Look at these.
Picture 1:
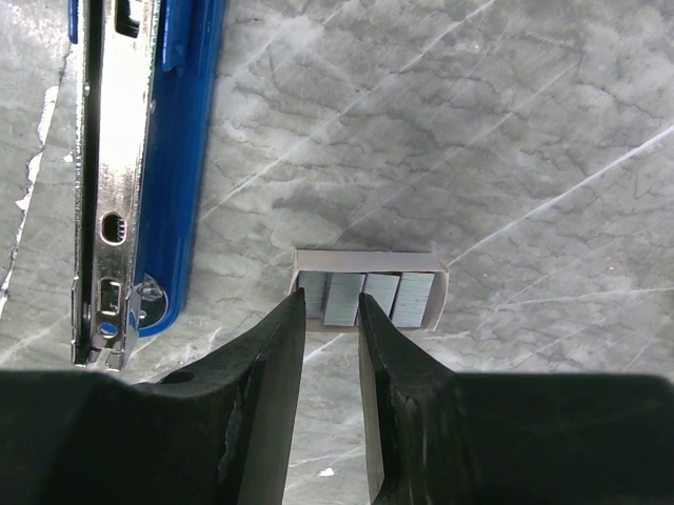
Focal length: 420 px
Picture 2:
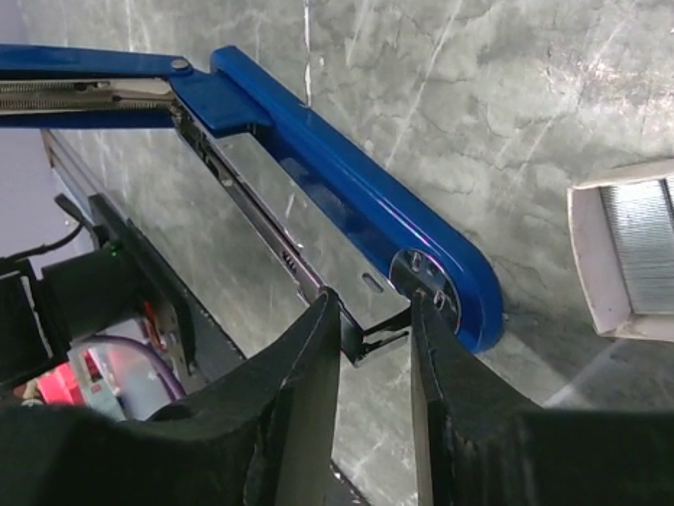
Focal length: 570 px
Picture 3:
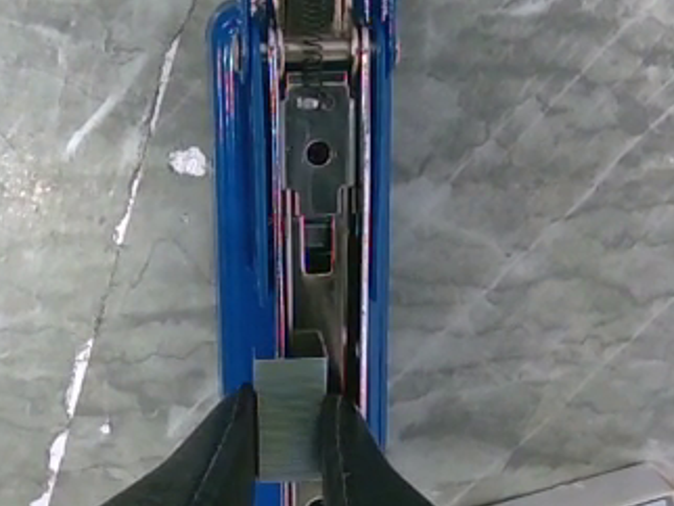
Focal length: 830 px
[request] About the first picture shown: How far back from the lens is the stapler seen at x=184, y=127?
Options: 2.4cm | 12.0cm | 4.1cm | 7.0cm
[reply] 12.0cm
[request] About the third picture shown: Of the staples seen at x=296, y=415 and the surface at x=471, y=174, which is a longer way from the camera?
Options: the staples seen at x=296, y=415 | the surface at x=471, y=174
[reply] the surface at x=471, y=174
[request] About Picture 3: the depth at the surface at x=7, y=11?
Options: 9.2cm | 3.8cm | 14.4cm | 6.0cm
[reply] 14.4cm
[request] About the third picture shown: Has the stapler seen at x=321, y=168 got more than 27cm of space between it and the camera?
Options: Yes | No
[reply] No
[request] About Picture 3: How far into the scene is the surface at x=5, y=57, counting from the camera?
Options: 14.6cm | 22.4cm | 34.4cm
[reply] 14.6cm
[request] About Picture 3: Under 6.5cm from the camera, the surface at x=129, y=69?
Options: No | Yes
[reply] No
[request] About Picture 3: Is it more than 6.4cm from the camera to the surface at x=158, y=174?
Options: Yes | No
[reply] Yes
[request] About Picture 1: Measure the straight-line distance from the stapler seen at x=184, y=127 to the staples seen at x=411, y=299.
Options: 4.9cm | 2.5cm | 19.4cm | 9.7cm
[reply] 9.7cm
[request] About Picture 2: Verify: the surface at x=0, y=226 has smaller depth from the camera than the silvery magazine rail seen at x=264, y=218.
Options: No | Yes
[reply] No
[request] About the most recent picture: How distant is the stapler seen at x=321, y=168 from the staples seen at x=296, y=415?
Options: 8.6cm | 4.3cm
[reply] 4.3cm
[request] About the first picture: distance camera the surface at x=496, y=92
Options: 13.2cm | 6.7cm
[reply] 13.2cm
